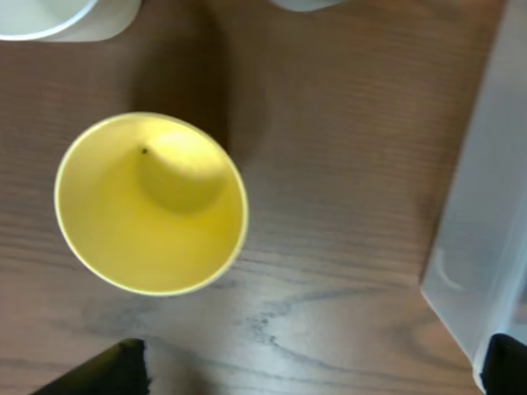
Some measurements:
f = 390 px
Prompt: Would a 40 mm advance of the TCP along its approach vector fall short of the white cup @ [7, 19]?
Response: Yes.

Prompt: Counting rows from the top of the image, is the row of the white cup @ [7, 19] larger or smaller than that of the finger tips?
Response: Smaller.

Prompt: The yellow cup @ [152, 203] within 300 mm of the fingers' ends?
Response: Yes.

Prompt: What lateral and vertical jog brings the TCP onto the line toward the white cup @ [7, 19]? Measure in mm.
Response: Left 115 mm, then up 75 mm.

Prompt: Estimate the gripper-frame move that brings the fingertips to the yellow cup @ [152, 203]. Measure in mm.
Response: Left 91 mm, then down 22 mm, then forward 140 mm.

